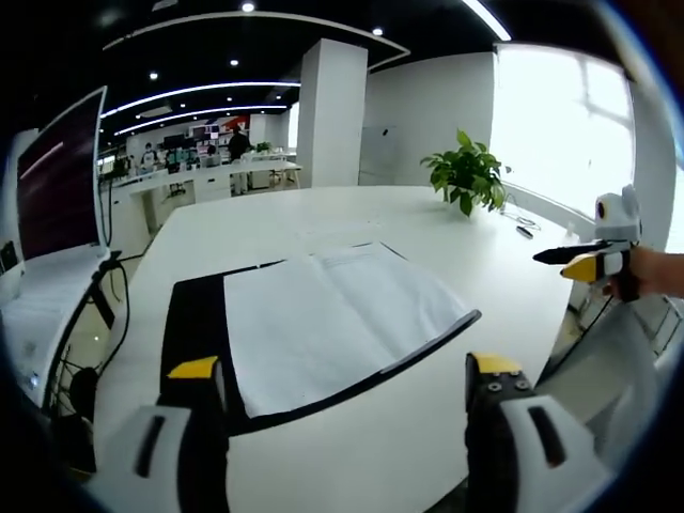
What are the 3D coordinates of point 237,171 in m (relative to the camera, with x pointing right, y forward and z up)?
(-1.146, 2.105, 0.917)

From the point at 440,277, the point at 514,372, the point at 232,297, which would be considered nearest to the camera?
the point at 514,372

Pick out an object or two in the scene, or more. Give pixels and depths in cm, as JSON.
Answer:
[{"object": "folder", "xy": [321, 321], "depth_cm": 30.7}]

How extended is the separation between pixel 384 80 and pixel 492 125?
2.171m

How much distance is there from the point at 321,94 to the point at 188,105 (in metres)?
4.893

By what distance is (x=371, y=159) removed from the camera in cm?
355.9

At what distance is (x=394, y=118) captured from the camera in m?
2.965

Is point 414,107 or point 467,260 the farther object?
point 414,107

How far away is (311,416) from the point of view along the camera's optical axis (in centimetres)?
18.8

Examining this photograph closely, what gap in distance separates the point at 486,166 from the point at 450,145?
6.630ft

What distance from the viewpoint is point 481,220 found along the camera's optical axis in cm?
86.9

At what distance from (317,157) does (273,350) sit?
2831mm

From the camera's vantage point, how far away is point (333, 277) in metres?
0.403

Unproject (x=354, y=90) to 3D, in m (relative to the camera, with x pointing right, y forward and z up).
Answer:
(0.134, 2.448, 2.262)

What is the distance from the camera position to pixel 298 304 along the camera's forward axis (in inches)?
13.33

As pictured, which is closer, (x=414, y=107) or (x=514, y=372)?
(x=514, y=372)

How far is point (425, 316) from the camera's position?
31.5 centimetres

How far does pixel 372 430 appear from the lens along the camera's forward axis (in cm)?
17.6
